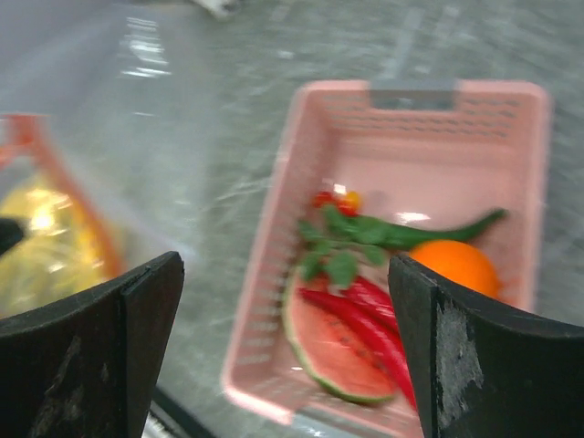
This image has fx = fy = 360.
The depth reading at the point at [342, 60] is 0.445 m.
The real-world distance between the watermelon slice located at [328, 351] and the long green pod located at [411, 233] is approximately 0.130 m.
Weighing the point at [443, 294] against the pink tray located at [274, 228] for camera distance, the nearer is the point at [443, 294].
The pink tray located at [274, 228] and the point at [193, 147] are 0.222 m apart.
